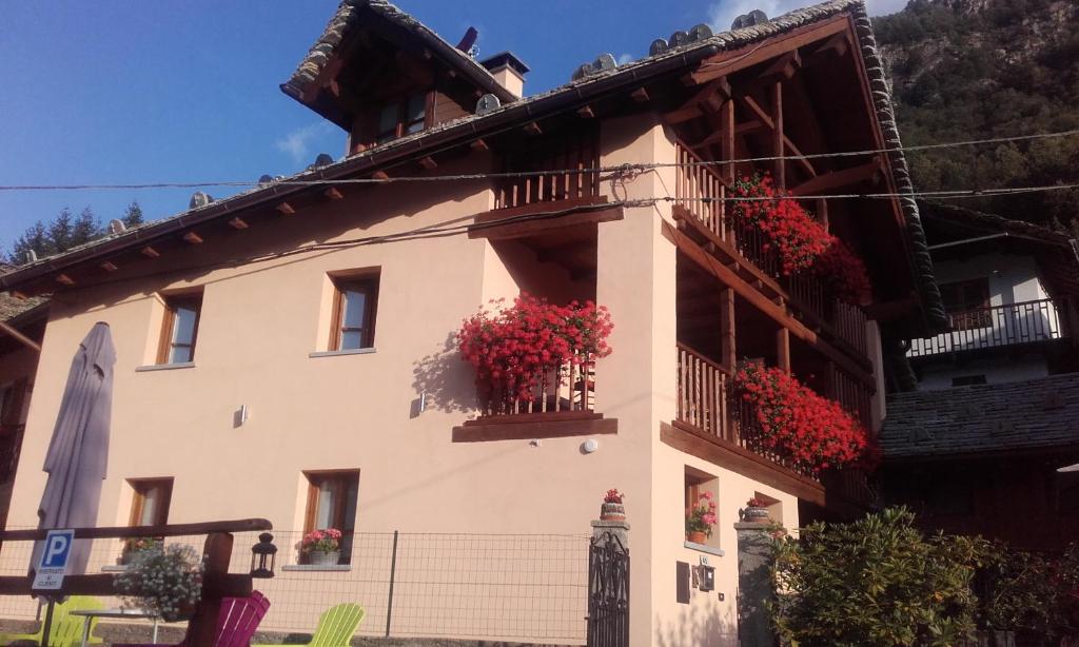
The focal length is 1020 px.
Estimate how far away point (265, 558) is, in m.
7.65
